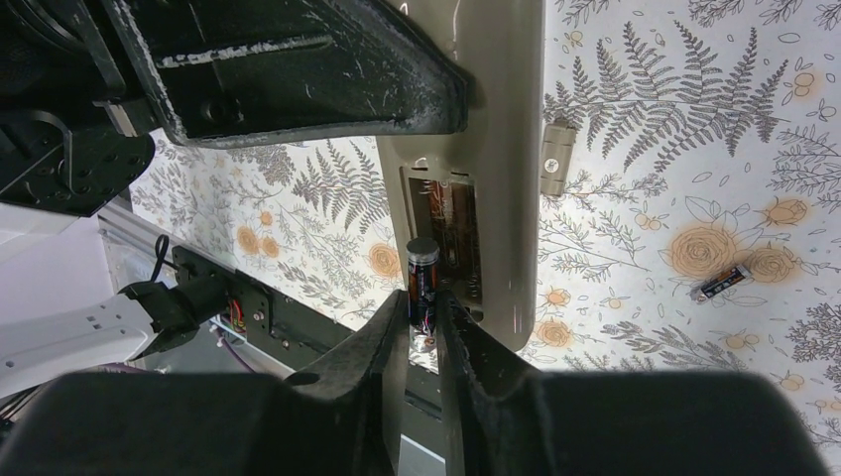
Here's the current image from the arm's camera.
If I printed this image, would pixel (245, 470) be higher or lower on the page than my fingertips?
Lower.

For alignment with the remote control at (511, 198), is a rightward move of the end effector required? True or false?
True.

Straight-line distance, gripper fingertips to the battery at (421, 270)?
19 millimeters.

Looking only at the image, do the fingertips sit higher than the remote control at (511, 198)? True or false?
False.

